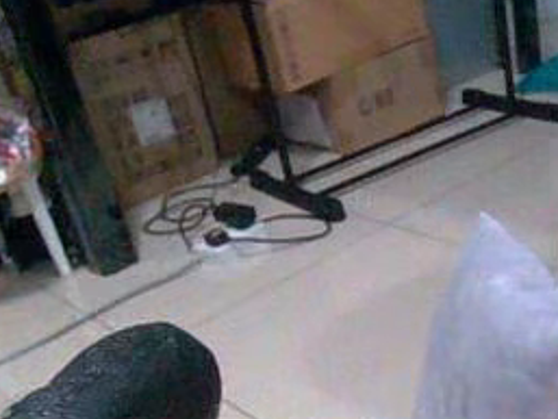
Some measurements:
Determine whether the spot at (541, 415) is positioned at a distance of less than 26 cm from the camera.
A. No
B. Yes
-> A. No
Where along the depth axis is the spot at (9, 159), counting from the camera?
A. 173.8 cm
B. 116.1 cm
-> A. 173.8 cm
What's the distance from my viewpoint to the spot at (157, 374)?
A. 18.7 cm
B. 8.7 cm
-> B. 8.7 cm
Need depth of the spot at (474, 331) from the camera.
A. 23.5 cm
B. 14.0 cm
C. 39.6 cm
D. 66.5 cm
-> D. 66.5 cm
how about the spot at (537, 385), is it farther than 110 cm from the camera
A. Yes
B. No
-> B. No
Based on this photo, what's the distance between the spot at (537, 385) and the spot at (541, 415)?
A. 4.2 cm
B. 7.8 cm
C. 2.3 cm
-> C. 2.3 cm
